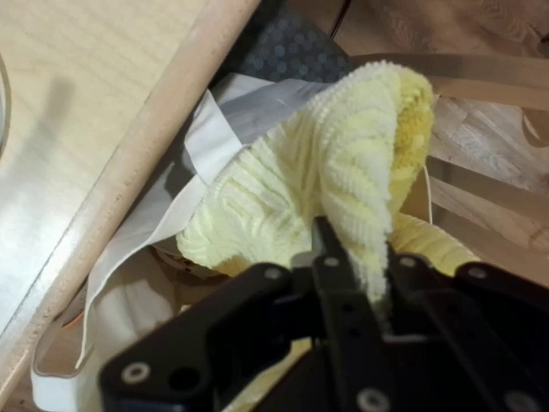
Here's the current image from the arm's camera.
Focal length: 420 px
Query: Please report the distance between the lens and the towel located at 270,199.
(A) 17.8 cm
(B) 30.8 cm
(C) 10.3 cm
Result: A
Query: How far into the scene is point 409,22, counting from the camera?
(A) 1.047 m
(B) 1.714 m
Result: A
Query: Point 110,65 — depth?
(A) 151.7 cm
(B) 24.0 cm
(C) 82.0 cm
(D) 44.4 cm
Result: B
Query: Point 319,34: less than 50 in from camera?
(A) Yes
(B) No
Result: A
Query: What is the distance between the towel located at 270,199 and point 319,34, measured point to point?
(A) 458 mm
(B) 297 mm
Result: A
